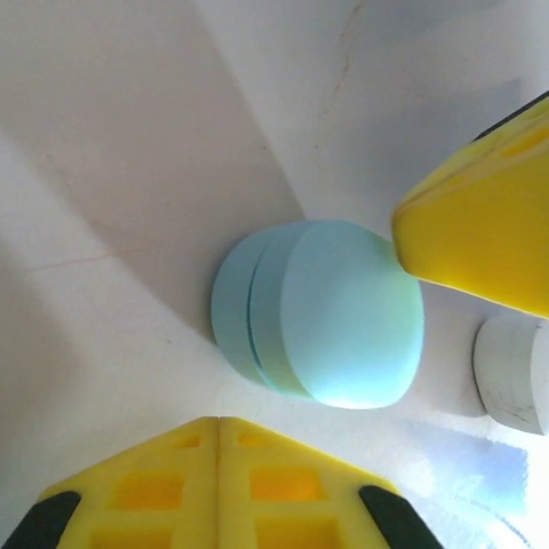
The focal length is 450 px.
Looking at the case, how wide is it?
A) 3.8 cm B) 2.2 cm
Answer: A
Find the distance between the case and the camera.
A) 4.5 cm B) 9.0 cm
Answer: B
